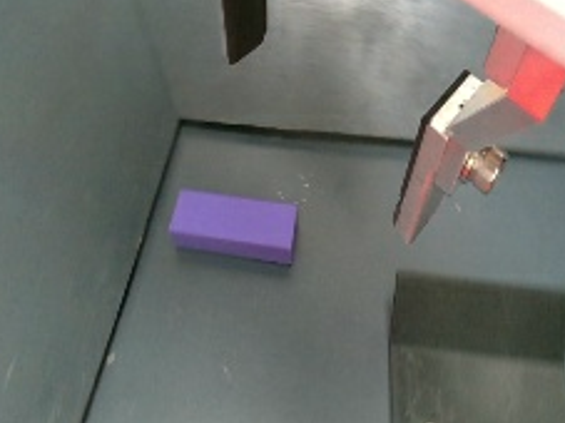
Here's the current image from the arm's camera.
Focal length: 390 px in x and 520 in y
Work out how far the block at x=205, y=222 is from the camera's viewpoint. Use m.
Approximately 0.314 m.
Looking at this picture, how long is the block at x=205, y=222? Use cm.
Approximately 9.9 cm.
